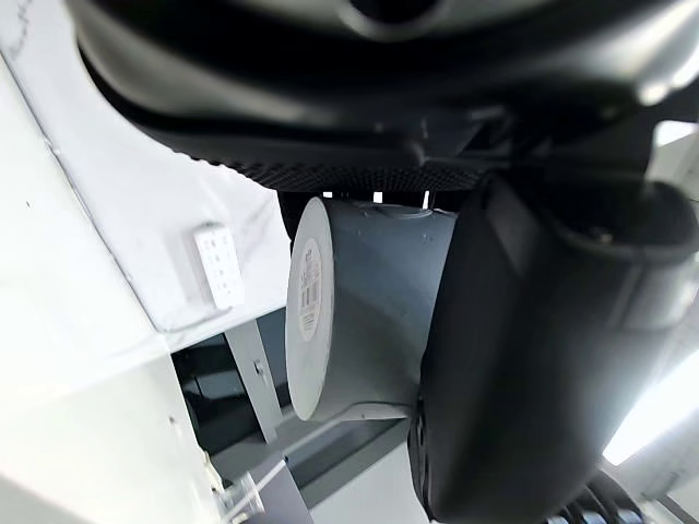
Please report the distance between the lens and the cup at 360,317. Report lengths in m. No need to be exact. It's about 0.08 m away.
Camera-to-spot at 328,280 range in m? No need to be exact. The depth is 0.08 m.
Which one is more in the foreground, the spot at 191,237 or the spot at 517,344? The spot at 517,344 is the nearer one.
I want to know how far the spot at 144,218 is from the camera. Report lengths in m. No need to be exact. It's about 0.65 m away.
what is distance of the spot at 122,162 to the camera
Report lengths in m. No need to be exact. I'd estimate 0.58 m.
Taking 0.8 m as the threshold, is the spot at 10,115 beyond it from the camera? True or false? false
How far away does the spot at 214,122 sit from the point where this was shot in m? No need to be exact. Somewhere near 0.05 m.
